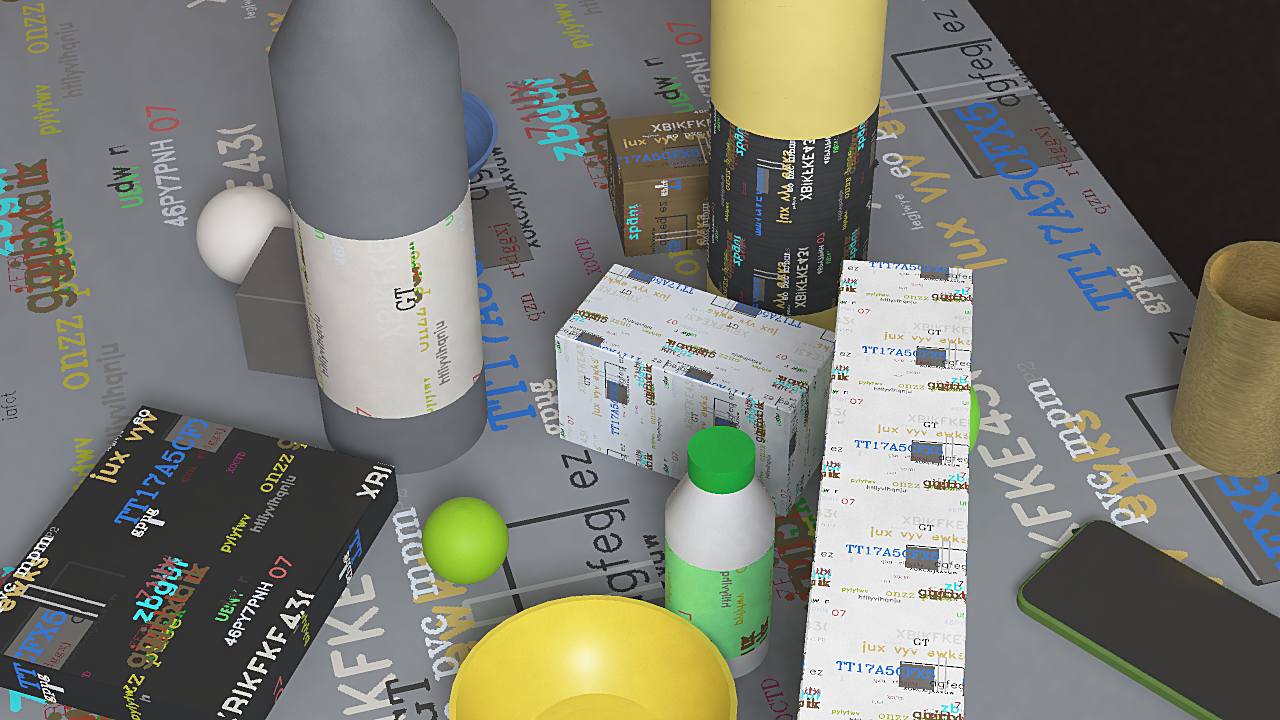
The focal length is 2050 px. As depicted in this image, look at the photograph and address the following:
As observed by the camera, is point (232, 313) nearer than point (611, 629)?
No

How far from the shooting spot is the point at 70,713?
0.956 m

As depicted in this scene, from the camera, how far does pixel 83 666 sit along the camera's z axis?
3.096 feet

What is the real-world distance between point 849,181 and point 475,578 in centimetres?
28.0

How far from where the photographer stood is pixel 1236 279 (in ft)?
3.474

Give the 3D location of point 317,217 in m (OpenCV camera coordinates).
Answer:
(-0.153, -0.067, 0.972)

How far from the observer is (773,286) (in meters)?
1.093

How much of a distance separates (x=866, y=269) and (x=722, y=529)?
5.14 inches

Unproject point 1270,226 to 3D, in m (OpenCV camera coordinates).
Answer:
(0.470, -0.100, 1.531)

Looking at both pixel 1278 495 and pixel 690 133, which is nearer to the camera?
pixel 1278 495

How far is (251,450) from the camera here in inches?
41.35

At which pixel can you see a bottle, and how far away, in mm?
(722, 547), 908 mm

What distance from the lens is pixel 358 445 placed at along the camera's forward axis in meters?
1.066

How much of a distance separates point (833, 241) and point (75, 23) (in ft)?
2.013

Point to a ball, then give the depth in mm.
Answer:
(465, 540), 986 mm

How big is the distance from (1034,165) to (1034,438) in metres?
0.248

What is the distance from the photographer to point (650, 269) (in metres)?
1.200

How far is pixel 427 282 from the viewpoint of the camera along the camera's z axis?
99.7 centimetres
